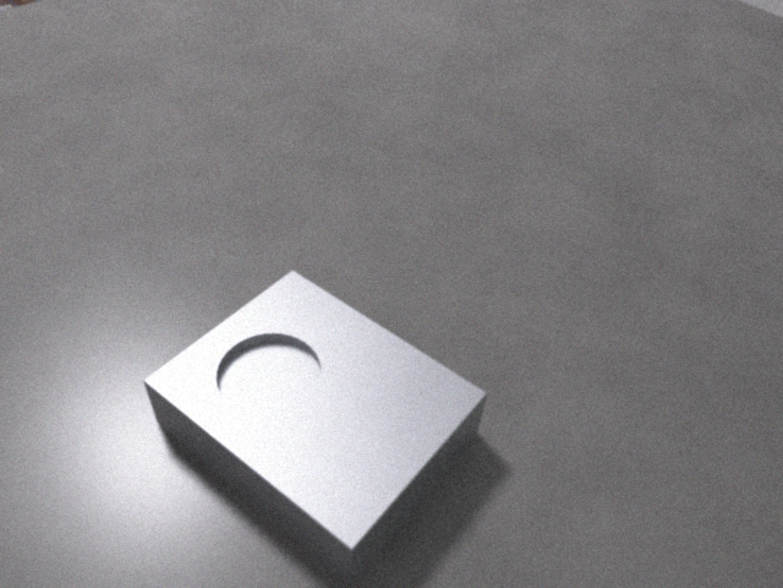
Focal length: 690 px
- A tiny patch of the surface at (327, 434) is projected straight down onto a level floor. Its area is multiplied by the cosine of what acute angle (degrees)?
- 0 deg
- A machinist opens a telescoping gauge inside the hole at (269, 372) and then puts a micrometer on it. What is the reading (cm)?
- 4 cm
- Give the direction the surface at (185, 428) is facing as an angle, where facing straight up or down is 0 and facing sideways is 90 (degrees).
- 90 deg
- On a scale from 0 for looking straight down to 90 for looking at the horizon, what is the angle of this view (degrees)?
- 44 deg
